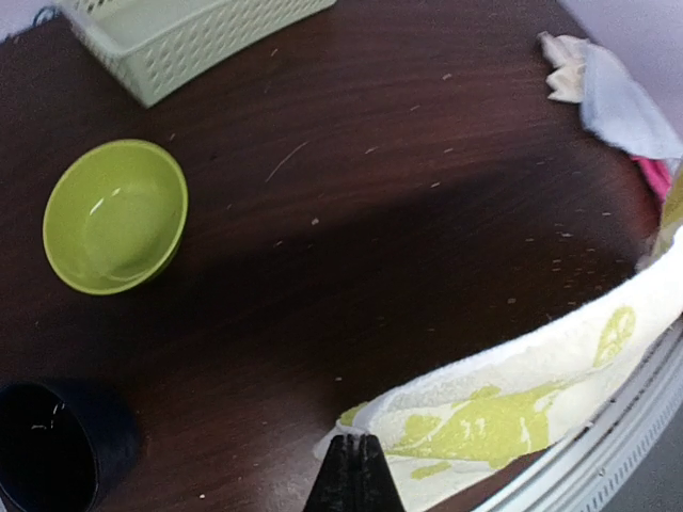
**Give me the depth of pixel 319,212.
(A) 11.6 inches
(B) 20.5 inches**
A

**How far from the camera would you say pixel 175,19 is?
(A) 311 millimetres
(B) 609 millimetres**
A

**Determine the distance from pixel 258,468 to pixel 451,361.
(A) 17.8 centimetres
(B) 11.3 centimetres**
A

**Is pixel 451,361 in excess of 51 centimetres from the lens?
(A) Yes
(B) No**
B

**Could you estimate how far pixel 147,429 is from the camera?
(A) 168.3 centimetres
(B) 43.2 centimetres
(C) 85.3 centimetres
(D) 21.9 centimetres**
D

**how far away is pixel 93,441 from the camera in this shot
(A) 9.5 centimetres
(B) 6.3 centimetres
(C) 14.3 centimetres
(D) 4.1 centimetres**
C

